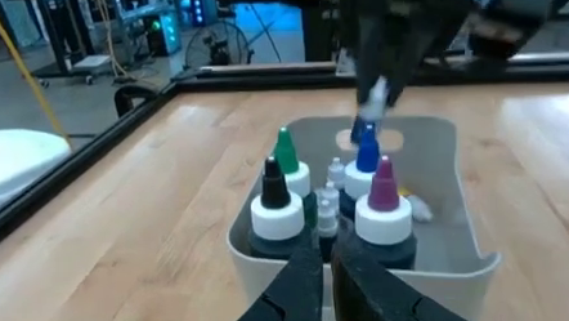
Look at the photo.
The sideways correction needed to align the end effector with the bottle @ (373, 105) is 4.9 cm right.
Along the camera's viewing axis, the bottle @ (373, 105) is 27.1 cm out.
